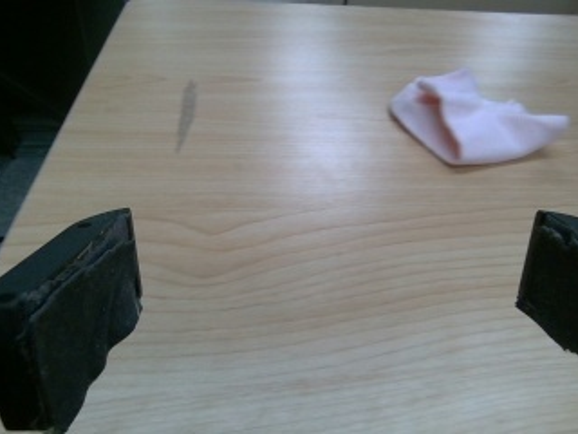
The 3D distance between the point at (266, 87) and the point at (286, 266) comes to 0.17 m.
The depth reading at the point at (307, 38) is 0.37 m.
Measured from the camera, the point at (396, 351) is 0.15 m away.
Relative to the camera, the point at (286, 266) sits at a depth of 0.18 m.
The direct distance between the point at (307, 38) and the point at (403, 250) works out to 0.26 m.
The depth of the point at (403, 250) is 0.19 m.
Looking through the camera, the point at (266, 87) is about 0.29 m away.
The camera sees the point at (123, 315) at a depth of 0.08 m.
